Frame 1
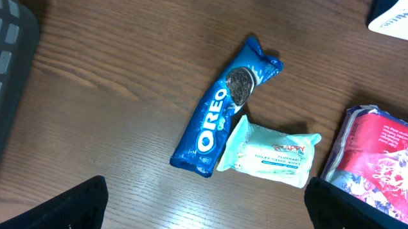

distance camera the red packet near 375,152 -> 23.6cm
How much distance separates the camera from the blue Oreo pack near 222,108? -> 26.5cm
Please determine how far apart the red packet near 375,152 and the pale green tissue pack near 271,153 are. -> 11.5cm
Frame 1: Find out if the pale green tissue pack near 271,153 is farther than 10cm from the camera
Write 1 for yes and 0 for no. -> 1
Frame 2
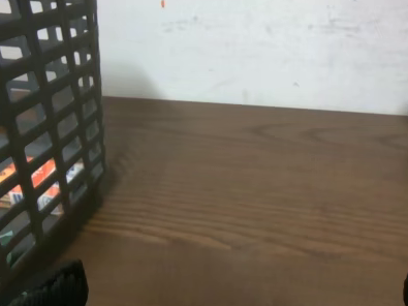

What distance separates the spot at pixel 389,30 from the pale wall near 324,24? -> 10.3cm
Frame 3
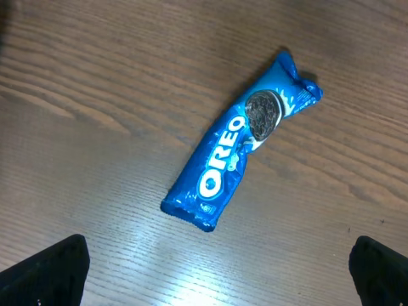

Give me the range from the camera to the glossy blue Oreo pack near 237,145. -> 26.5cm
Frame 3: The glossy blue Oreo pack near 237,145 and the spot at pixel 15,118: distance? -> 23.6cm
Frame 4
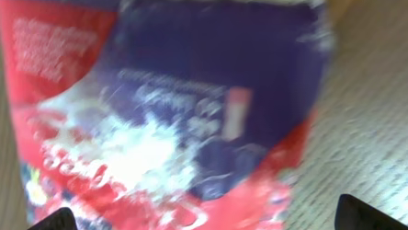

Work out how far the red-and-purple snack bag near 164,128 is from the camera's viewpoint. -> 10.7cm
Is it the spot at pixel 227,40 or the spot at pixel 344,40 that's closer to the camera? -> the spot at pixel 227,40
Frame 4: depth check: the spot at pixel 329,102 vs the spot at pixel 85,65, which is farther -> the spot at pixel 329,102
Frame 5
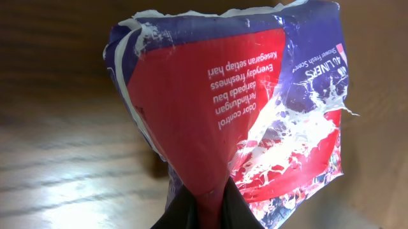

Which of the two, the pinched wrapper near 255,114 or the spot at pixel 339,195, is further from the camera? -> the spot at pixel 339,195
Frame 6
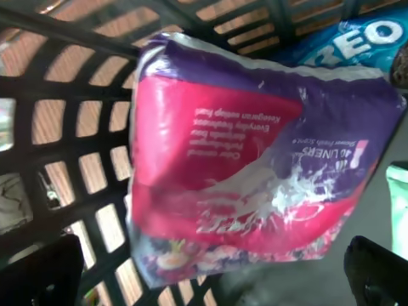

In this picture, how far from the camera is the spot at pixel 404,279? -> 6.6cm
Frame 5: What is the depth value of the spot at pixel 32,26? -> 9.0cm
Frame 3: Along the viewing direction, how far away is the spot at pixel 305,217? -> 29.5cm
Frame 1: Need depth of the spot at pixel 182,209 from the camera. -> 30.2cm
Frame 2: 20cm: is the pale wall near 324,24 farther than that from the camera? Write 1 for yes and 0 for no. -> 1
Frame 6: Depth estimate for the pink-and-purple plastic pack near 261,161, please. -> 13.2cm
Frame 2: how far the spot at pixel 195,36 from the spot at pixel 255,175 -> 26.8cm
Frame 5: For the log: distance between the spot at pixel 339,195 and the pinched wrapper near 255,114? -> 42.3cm
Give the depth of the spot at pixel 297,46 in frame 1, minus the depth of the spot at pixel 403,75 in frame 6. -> 13.8cm
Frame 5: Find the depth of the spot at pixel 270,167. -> 10.0cm
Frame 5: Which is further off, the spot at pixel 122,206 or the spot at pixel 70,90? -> the spot at pixel 122,206
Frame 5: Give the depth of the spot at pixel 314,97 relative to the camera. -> 9.9cm
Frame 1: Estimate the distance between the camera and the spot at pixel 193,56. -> 28.9cm
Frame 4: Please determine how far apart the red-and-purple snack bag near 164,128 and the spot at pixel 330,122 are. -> 8.1cm
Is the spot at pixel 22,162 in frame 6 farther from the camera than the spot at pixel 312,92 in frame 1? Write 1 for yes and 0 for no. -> 0
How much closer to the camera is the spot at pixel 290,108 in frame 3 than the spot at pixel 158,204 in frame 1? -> 4.1cm
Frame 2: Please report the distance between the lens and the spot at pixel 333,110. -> 57.9cm
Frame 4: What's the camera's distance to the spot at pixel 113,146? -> 11.6cm
